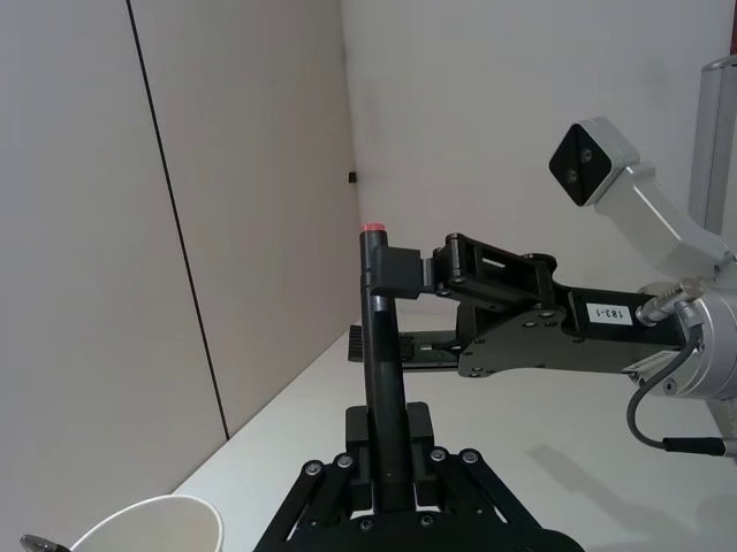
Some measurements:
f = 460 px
Determine the additional camera distance of the spot at (517,211) over the pen seen at (380,368).
A. 34 inches
B. 21 inches
C. 13 inches
Answer: B. 21 inches
What distance separates the spot at (167,361) from the pen seen at (380,368)?
A. 80 inches
B. 24 inches
C. 44 inches
D. 13 inches
Answer: D. 13 inches
Which is at less depth: the spot at (271,40) or the spot at (197,380)?
A. the spot at (197,380)
B. the spot at (271,40)
Answer: A. the spot at (197,380)
